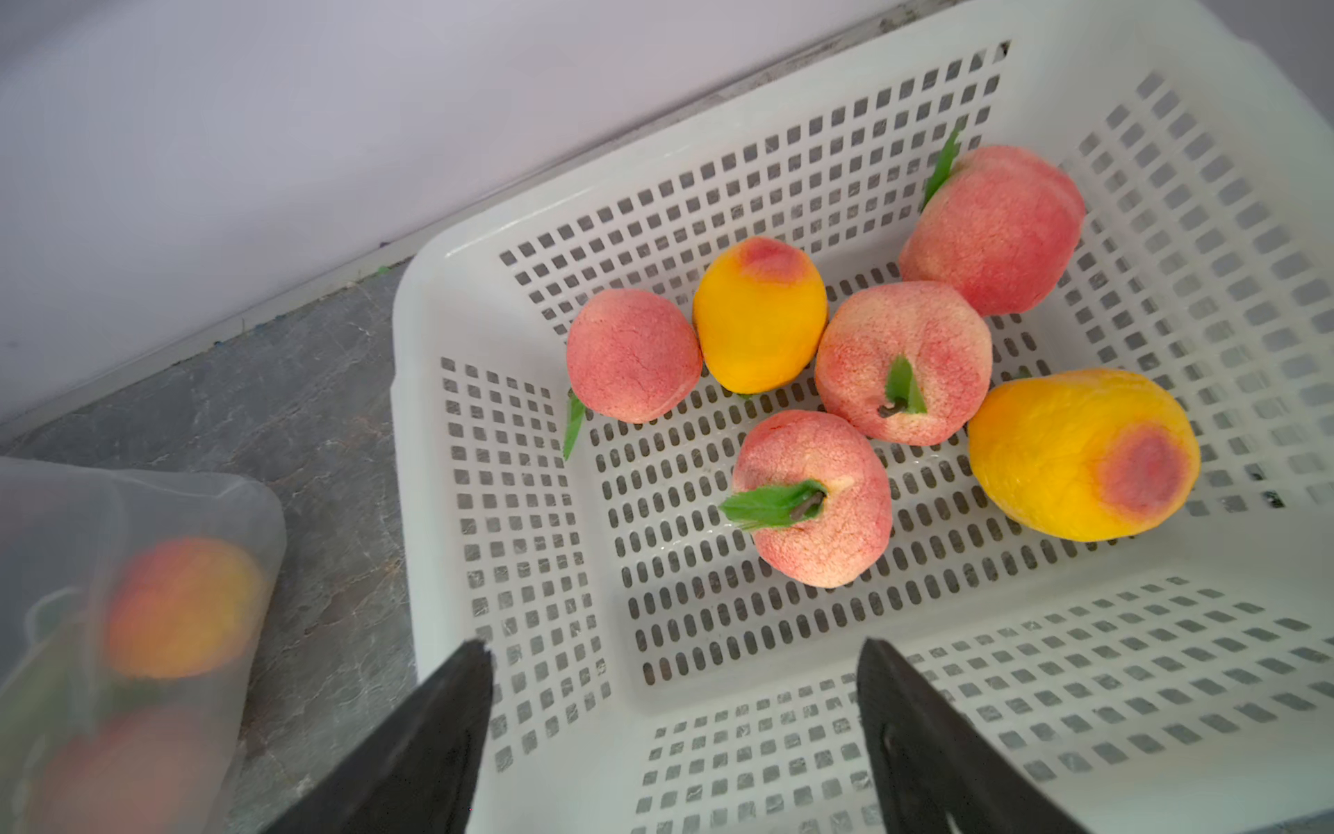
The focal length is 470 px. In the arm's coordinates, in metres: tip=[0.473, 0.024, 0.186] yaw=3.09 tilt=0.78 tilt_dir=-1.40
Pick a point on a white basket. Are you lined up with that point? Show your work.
White basket: pixel (433, 290)
Spot straight below the gripper: (737, 601)
Error right in the picture ≈ -0.132 m
Error up in the picture ≈ 0.132 m
Picture right, in the arm's axes = (cos(yaw), sin(yaw)) = (cos(3.09), sin(3.09)) = (-0.999, 0.052)
Picture up, in the arm's axes = (-sin(yaw), cos(yaw)) = (-0.052, -0.999)
Move = error right × picture right + error up × picture up = -0.132 × (-0.999, 0.052) + 0.132 × (-0.052, -0.999) = (0.125, -0.139) m
Goal = tip + move = (0.473, 0.024) + (0.125, -0.139) = (0.598, -0.115) m
Distance to move = √(0.125² + (-0.139)²) = 0.187 m
Lined up (within 0.02 m)? 0.187 ≥ 0.02, so no
